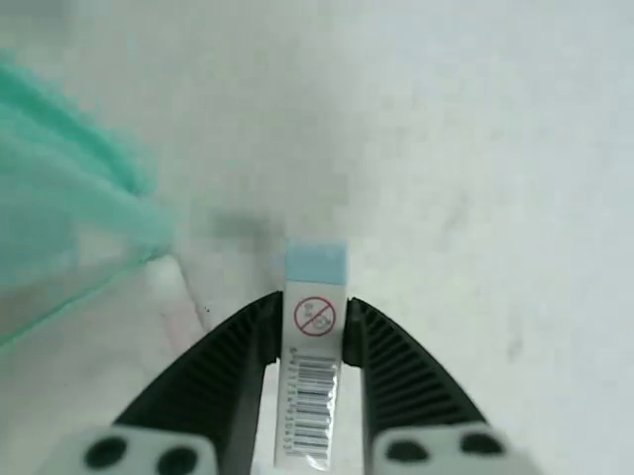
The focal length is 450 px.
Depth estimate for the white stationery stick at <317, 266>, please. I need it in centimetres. Maybe 12.6cm.
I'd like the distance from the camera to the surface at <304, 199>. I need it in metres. 0.159m or so.
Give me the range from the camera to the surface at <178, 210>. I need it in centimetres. Roughly 15.8cm.
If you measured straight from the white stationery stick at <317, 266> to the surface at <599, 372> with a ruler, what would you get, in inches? Somewhere around 5.0in.
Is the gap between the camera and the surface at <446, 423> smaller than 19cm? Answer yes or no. yes
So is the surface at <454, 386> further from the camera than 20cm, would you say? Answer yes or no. no
